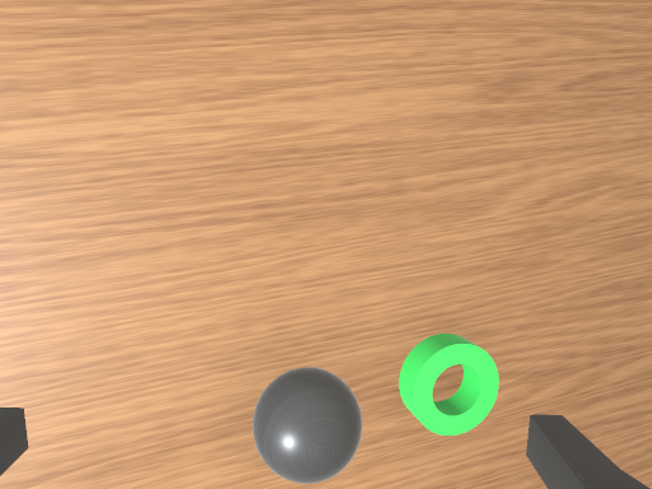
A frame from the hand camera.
What is the distance between the camera and the ball at (307, 425)? I need it in centimetres. Return JSON. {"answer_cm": 22.6}
How much farther from the camera is the surface at (647, 42) than the surface at (306, 60)? I need it in centimetres. Return JSON. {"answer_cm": 5.7}
Is the surface at (540, 49) out past 40cm from the camera? Return JSON. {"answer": false}
need distance the surface at (647, 42) to the ball at (307, 425)
I need it in centimetres. Return JSON. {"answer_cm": 31.5}
Along the viewing direction, how far away is the surface at (453, 401)? I need it in centimetres. Return JSON. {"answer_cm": 30.4}
I'd like the distance from the camera to the surface at (506, 163). I need it in centimetres. Return JSON. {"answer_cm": 29.7}
What is the distance between the camera and the surface at (355, 0)? I need it in centimetres. Return JSON. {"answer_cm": 25.8}
